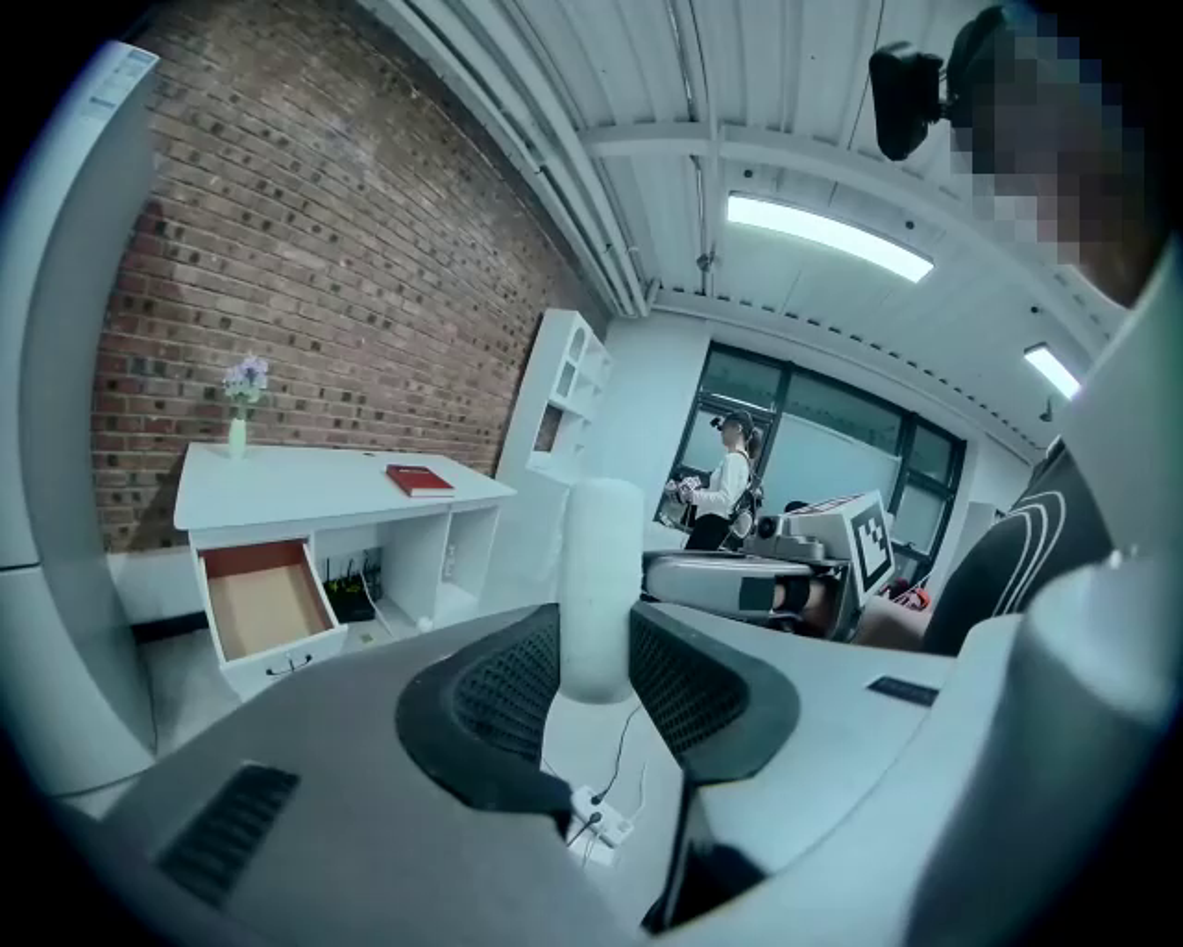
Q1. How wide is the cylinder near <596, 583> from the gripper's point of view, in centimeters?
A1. 2.9

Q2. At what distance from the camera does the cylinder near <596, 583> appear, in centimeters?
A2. 9.7

